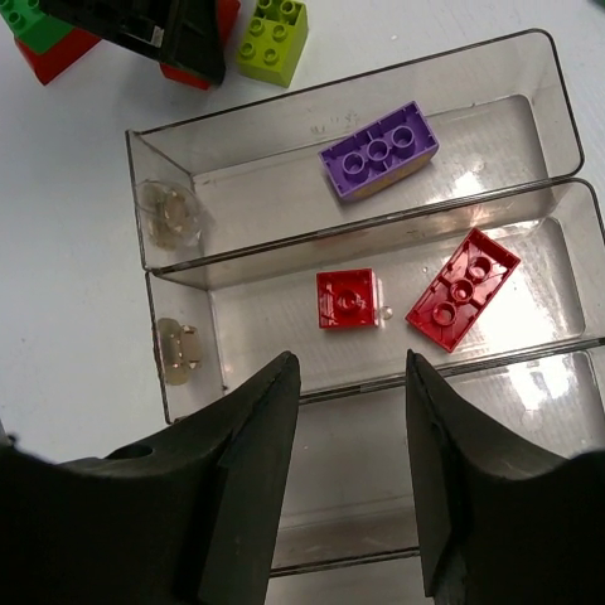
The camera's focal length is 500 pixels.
<question>If I pad the canvas so the purple lego at pixel 398,144 ends up centred, which side needs no padding, left or right?
Options: right | left</question>
<answer>left</answer>
<question>Working left-to-right across the frame, which of the green brick at pixel 269,51 and the purple lego at pixel 398,144 gets handled last, the green brick at pixel 269,51 or the purple lego at pixel 398,144?
Options: the purple lego | the green brick</question>
<answer>the purple lego</answer>
<question>If you stood behind the lens, would the green brick at pixel 269,51 be on your right compared to the small dark green lego at pixel 34,28?
Options: no | yes</question>
<answer>yes</answer>
<question>Which of the small dark green lego at pixel 34,28 or the purple lego at pixel 398,144 would a wiper moving downward from the image's top border reach sooner?
Options: the purple lego | the small dark green lego</question>
<answer>the small dark green lego</answer>
<question>A scanner reads this picture one horizontal line at a time, beginning with the top line. Which of the purple lego at pixel 398,144 or the small dark green lego at pixel 34,28 does it reach first?
Options: the purple lego | the small dark green lego</question>
<answer>the small dark green lego</answer>
